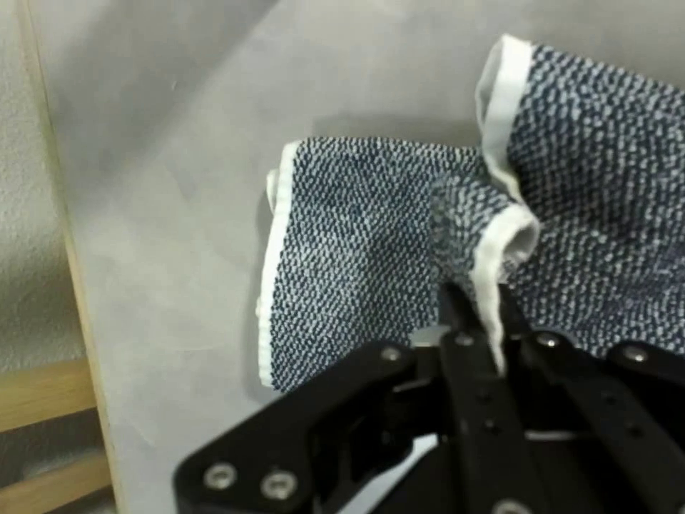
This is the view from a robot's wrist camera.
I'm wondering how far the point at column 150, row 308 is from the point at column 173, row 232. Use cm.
4.9
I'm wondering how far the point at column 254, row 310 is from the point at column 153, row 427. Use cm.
10.4
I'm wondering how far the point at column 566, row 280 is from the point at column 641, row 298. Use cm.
2.4
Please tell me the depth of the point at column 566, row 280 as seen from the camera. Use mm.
168
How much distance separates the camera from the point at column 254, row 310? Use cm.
30.3
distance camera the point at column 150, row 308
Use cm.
32.4
